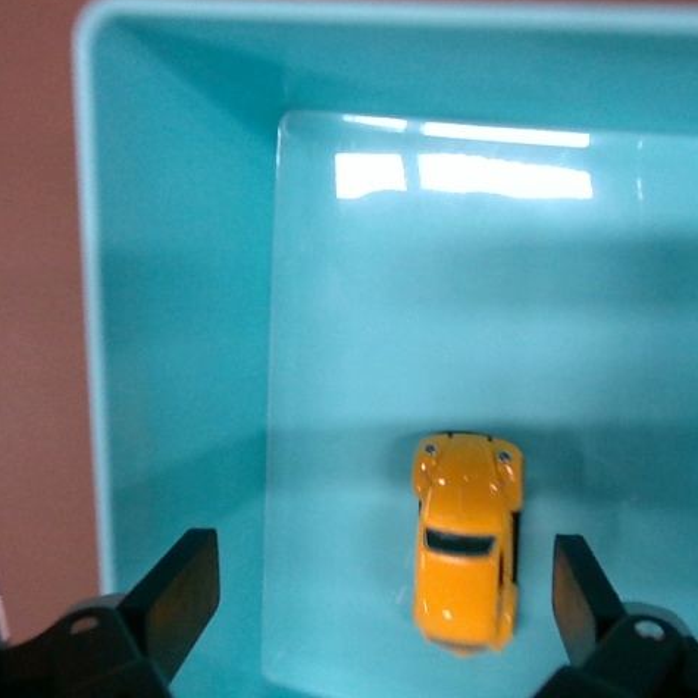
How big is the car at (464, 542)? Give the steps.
Actual size ≈ 9.5 cm
Opposite edges: (460, 654), (469, 434)
Apparent size = √((469 - 460)² + (654 - 434)²) = 220 px
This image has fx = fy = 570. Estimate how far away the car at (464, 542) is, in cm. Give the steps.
Distance from the camera = focal length · actual size / apparent size = 570 · 9.5 / 220 = 24.6 cm
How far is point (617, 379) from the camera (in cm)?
24.8
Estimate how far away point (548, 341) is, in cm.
25.1
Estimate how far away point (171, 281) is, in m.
0.199
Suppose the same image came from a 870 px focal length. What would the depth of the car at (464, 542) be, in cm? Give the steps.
Distance from the camera = focal length · actual size / apparent size = 870 · 9.5 / 220 = 37.6 cm
